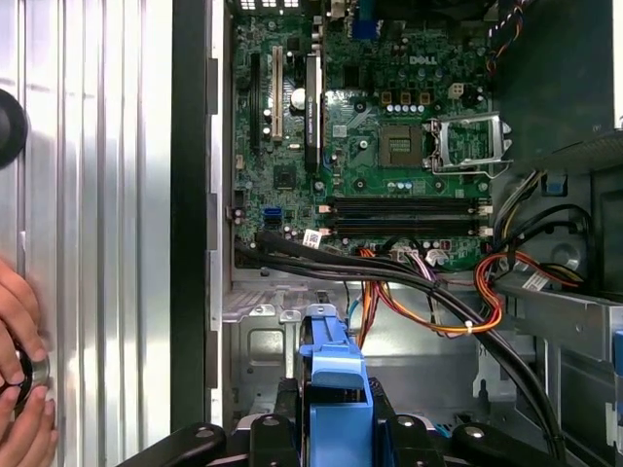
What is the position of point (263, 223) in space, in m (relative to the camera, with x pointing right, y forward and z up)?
(-0.045, 0.362, 0.014)

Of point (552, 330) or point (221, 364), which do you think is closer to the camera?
point (221, 364)

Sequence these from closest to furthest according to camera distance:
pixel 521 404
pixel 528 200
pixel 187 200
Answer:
pixel 187 200 < pixel 521 404 < pixel 528 200

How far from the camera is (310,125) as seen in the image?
0.972ft

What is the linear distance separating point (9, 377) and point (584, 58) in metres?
0.51

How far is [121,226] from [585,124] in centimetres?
39.6

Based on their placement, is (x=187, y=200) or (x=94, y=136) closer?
(x=187, y=200)

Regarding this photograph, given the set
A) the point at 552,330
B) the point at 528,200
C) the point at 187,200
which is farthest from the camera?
the point at 528,200

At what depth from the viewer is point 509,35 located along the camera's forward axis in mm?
340

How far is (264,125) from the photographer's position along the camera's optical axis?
361 millimetres

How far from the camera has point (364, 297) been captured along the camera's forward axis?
1.008 feet

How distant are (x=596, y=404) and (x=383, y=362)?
18.1 cm

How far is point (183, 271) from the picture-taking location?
20.6 cm

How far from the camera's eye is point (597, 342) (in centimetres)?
23.2

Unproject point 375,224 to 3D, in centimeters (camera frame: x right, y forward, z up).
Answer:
(5.9, 36.1, 1.3)

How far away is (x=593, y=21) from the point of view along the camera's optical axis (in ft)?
0.80

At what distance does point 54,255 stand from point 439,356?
1.298ft

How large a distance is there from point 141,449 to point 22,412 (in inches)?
4.36

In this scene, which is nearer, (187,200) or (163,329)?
(187,200)

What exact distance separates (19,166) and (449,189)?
0.42 metres

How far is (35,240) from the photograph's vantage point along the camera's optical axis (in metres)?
0.38

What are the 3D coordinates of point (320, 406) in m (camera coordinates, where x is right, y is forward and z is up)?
(0.003, 0.122, -0.053)

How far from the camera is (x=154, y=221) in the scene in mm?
380
